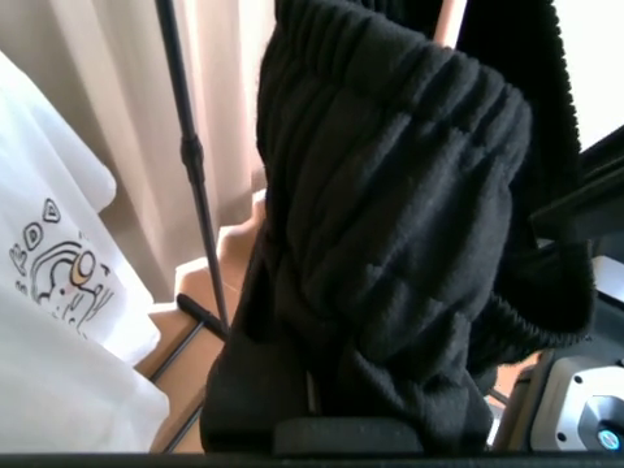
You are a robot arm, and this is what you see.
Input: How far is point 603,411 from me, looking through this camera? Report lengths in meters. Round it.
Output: 0.42 m.
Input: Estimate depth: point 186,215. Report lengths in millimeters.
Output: 1132 mm, roughly.
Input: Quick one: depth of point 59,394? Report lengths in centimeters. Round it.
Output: Depth: 46 cm.
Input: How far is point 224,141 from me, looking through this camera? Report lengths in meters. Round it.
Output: Estimated at 1.11 m.
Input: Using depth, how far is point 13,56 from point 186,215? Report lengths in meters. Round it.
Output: About 0.65 m, straight-line.
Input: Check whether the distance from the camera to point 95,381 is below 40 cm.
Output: no
